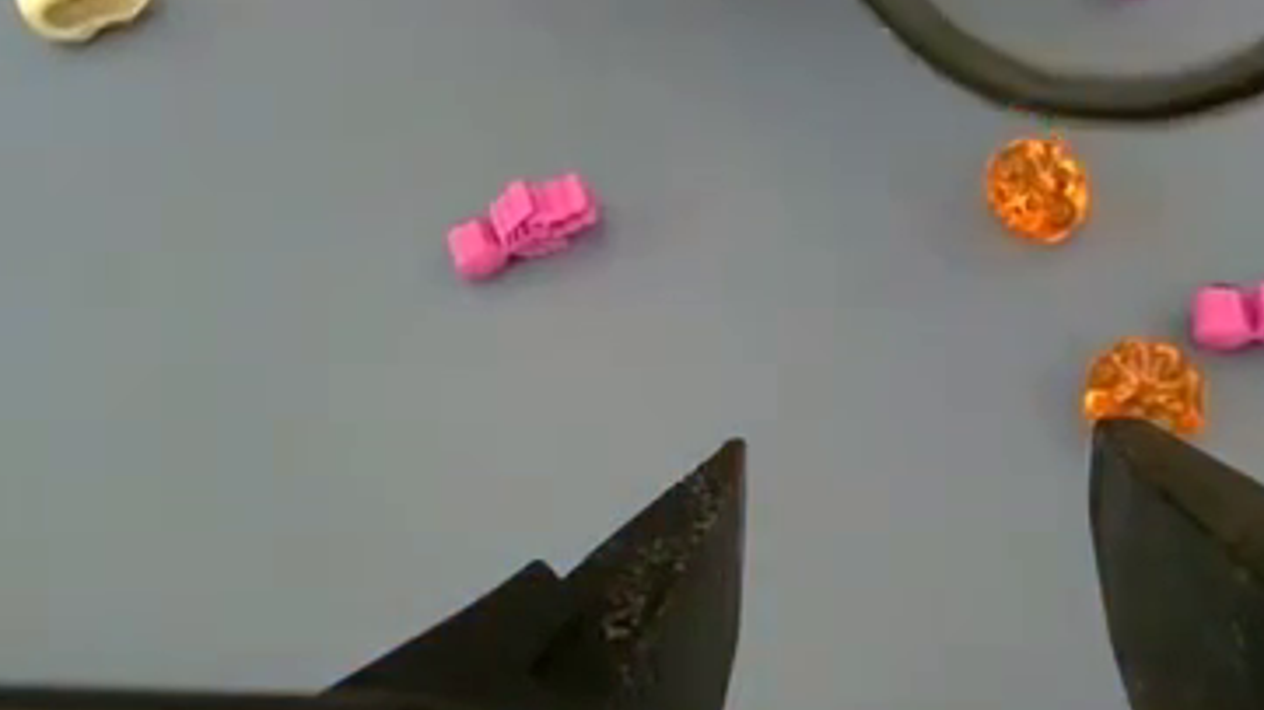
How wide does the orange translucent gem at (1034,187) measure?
2.0 centimetres
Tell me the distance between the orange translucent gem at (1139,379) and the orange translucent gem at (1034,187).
5.0 centimetres
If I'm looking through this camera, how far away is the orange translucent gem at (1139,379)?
22.3 centimetres
